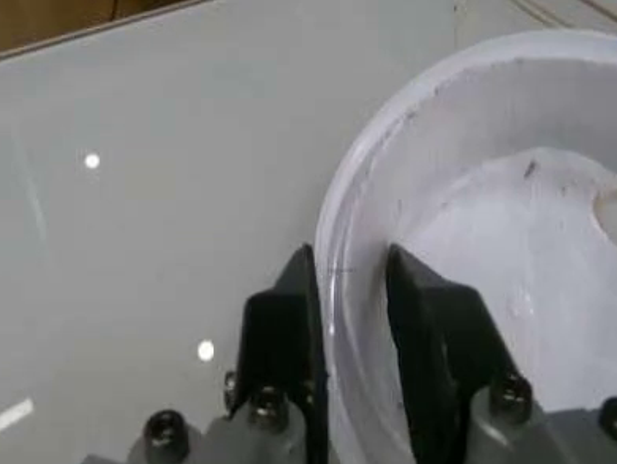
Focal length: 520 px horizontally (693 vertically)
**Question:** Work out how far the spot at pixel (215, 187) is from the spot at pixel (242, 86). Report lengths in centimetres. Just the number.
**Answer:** 3.7

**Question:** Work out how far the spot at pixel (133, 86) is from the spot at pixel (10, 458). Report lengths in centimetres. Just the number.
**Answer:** 9.5

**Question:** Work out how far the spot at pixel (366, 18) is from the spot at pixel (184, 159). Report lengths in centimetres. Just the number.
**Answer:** 9.1

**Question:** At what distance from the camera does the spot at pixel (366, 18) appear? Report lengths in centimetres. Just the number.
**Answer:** 20.0

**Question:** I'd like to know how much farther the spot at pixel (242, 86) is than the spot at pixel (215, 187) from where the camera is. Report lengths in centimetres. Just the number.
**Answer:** 2.6

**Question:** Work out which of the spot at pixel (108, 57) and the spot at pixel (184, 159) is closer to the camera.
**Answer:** spot at pixel (184, 159)

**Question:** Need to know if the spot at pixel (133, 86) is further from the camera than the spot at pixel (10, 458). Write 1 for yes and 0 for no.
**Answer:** 1

